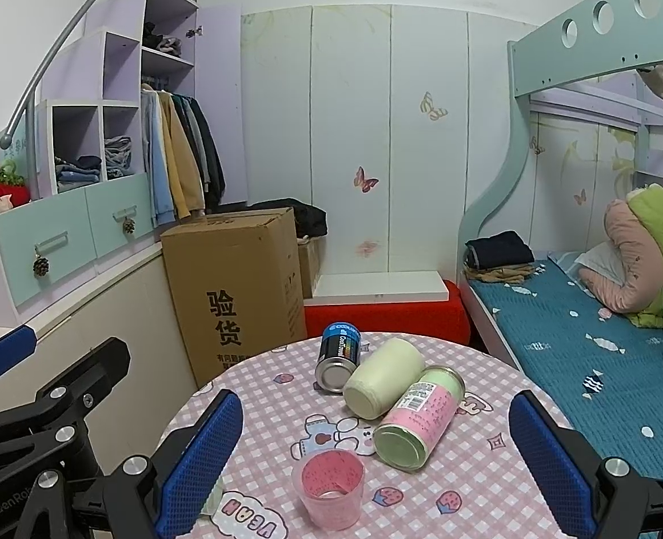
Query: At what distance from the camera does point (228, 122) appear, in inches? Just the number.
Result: 64.3
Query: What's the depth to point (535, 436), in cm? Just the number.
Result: 8.0
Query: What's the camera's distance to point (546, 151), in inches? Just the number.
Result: 61.3
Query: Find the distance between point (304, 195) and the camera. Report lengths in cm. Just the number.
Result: 180.1
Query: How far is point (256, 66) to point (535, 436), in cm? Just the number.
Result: 193.0
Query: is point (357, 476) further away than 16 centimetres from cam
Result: yes
